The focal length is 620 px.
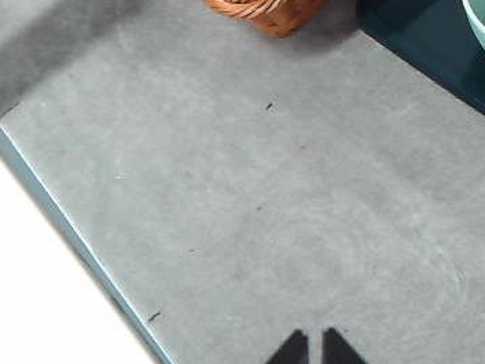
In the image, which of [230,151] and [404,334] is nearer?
[404,334]

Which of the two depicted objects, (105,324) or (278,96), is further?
(278,96)

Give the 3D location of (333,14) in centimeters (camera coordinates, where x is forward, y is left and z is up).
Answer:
(44.7, -6.6, 12.1)

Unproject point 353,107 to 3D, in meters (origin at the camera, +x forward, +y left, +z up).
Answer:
(0.404, -0.073, 0.049)

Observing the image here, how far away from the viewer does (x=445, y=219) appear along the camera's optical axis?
0.347m

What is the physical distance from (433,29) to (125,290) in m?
0.264

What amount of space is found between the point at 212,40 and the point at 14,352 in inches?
10.00

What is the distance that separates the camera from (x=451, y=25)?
40.5cm

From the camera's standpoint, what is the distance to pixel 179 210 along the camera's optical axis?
412 millimetres

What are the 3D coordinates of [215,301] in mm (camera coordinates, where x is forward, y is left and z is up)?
(373, 16, -72)

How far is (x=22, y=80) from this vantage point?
0.521 meters

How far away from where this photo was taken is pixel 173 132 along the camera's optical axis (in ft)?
1.461

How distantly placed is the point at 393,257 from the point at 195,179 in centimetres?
14.5

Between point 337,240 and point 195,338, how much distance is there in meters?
0.101

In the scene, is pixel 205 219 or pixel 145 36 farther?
pixel 145 36

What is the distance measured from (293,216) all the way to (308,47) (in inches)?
5.22

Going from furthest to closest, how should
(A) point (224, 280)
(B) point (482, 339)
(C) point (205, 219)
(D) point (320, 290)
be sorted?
(C) point (205, 219) → (A) point (224, 280) → (D) point (320, 290) → (B) point (482, 339)

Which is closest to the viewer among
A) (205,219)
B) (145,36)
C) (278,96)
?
(205,219)

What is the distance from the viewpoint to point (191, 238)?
1.310 ft

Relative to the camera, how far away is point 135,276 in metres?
0.400

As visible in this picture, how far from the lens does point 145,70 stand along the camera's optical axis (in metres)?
0.482

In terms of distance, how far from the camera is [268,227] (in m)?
0.383

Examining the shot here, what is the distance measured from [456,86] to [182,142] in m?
0.189
